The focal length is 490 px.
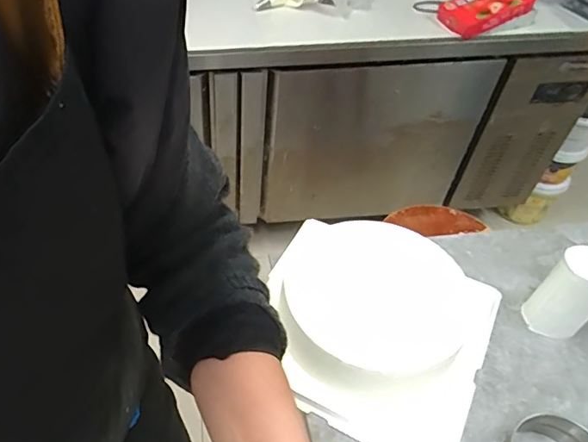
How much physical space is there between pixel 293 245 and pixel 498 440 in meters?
0.438

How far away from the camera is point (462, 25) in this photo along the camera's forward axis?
138.8 centimetres

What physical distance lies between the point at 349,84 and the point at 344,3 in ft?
0.702

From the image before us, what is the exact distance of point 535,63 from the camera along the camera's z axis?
152.5 cm

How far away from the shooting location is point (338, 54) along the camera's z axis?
139.4 cm

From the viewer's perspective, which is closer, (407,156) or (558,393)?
(558,393)

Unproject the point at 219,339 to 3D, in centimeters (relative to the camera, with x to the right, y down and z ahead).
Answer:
(-4.8, 7.6, 30.4)

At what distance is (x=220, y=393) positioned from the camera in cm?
28.2

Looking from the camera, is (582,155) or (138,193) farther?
(582,155)

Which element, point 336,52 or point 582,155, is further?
point 582,155

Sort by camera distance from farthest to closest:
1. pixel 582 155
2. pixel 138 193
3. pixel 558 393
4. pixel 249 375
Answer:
pixel 582 155 > pixel 558 393 > pixel 249 375 > pixel 138 193

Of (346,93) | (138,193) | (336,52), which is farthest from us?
(346,93)

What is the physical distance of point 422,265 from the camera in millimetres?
775

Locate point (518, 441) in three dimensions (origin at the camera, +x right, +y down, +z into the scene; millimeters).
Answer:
(282, 285, 650)

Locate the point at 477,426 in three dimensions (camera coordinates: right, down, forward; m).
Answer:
(0.235, 0.271, 0.659)

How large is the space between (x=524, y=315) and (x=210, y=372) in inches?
25.12

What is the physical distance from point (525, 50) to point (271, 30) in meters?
0.675

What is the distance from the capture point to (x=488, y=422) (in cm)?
66.6

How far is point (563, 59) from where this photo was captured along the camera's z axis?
1.546 m

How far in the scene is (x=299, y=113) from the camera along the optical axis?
1.553m

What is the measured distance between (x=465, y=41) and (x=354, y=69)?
282 mm

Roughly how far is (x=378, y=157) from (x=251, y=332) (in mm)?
1390

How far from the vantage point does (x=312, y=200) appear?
163.0cm
